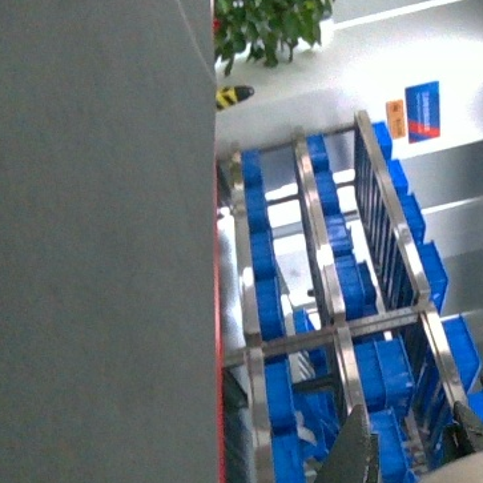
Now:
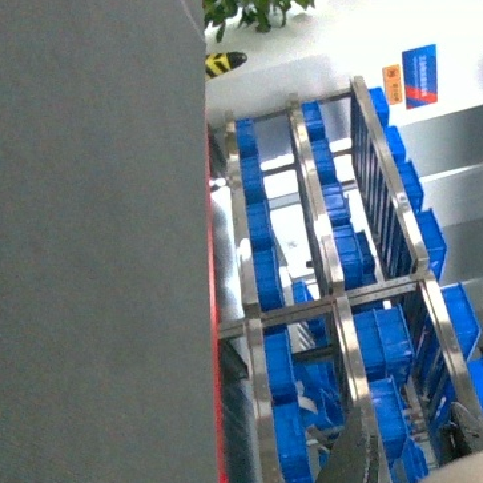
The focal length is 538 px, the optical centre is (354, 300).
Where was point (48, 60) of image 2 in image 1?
[67, 99]
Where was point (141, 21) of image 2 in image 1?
[155, 60]
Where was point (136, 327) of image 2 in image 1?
[141, 358]
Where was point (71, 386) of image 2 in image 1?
[77, 416]
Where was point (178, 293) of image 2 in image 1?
[183, 323]
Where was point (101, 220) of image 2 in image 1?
[112, 252]
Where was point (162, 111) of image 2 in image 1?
[173, 145]
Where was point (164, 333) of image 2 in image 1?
[168, 363]
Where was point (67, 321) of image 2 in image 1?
[75, 351]
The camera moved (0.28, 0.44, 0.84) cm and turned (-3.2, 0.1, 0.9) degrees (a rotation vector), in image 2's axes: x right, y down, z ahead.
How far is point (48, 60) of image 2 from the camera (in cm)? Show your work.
In image 1: (67, 99)
Lens distortion: small
Without the rotation = (67, 99) rotated by (3.2, -0.1, -0.9) degrees = (56, 68)
Parallax in x = 56 - 48 = 8 px, too small to triangulate
Estimated depth ≈ 47.1 cm
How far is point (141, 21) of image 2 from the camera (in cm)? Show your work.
In image 1: (155, 60)
Lens distortion: small
Without the rotation = (155, 60) rotated by (3.2, -0.1, -0.9) degrees = (144, 26)
Parallax in y = 26 - 21 = 5 px, too small to triangulate
Estimated depth ≈ 79.8 cm
